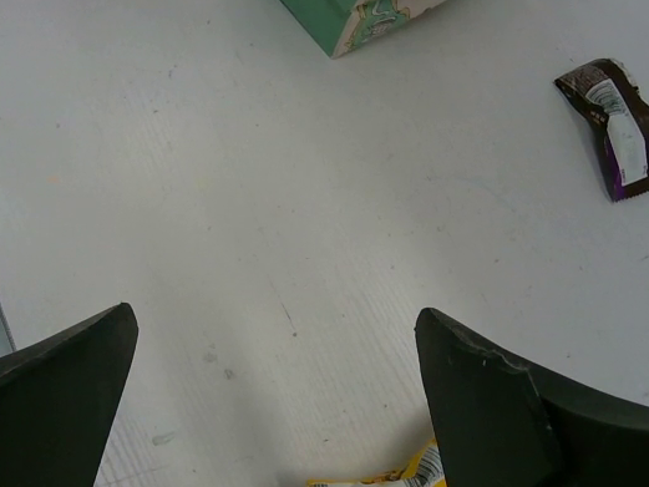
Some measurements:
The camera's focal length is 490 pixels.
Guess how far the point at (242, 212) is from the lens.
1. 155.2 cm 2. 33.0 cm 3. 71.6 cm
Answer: 2.
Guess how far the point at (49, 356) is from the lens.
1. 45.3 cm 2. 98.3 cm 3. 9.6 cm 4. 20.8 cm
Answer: 3.
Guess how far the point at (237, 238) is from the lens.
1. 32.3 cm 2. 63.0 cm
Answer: 1.
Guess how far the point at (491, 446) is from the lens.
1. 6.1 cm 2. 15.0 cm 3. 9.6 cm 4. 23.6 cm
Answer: 3.
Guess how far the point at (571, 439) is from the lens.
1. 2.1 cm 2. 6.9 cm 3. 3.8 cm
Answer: 2.
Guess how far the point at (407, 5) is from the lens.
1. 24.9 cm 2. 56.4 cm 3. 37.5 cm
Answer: 3.
